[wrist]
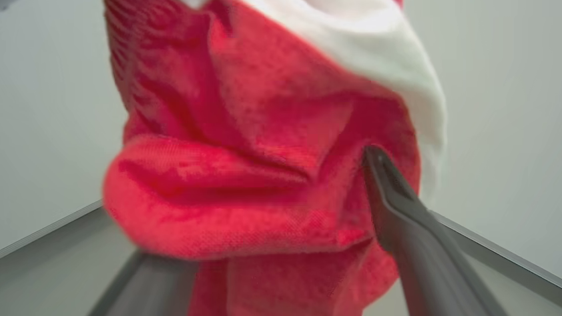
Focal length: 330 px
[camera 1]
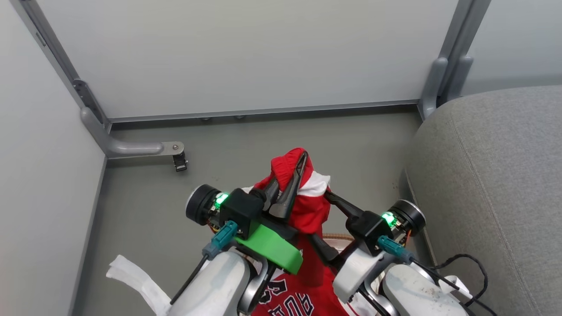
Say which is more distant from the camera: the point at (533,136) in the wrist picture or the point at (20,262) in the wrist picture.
the point at (20,262) in the wrist picture
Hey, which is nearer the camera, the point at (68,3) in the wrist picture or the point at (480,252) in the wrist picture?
the point at (68,3) in the wrist picture
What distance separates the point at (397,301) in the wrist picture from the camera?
639 millimetres
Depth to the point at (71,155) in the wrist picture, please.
617 millimetres
